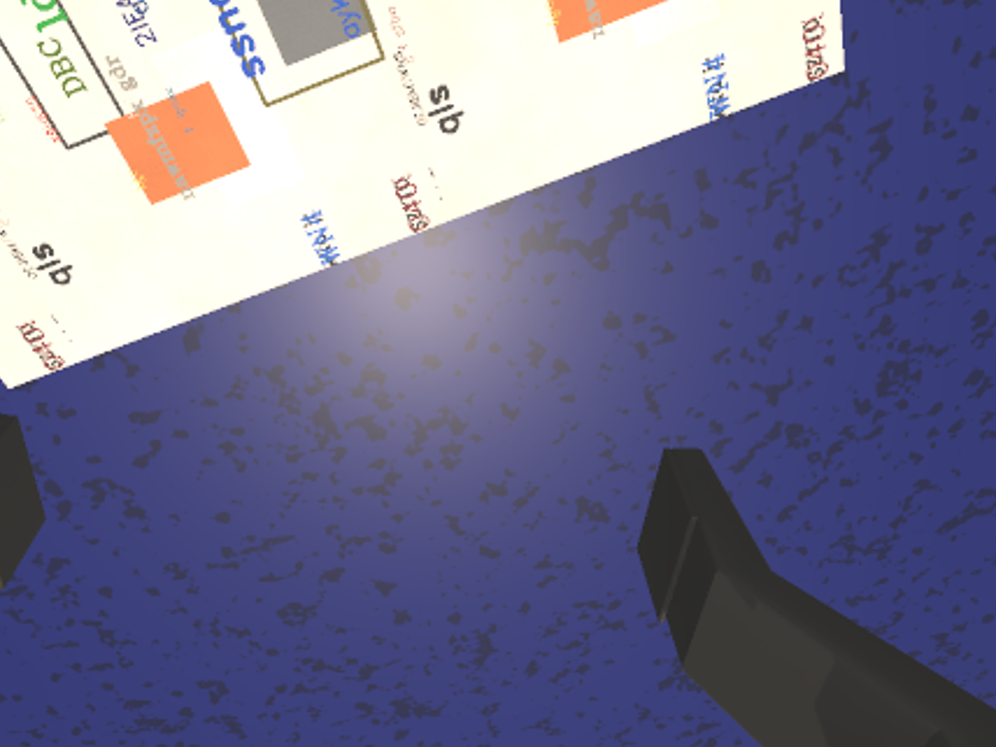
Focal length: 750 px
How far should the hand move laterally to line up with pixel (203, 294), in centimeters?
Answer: left by 6.3 cm
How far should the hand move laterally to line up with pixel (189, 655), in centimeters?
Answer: left by 9.3 cm
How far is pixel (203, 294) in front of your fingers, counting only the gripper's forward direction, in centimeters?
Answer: 13.1 cm
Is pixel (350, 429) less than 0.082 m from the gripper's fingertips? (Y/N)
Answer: N
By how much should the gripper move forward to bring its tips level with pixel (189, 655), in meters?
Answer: 0.124 m
